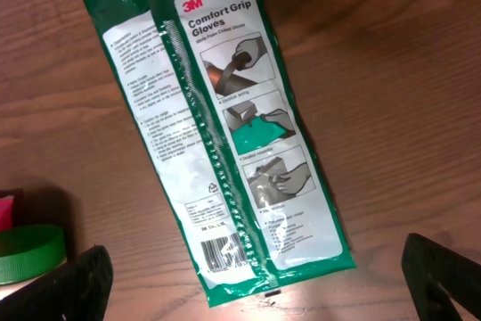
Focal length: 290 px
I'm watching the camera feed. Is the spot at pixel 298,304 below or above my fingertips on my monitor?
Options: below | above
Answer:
below
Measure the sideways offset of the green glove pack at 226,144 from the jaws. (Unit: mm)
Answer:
left: 19 millimeters
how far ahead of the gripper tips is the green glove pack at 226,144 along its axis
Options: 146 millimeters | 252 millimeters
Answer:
146 millimeters
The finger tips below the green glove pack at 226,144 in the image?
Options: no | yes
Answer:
yes
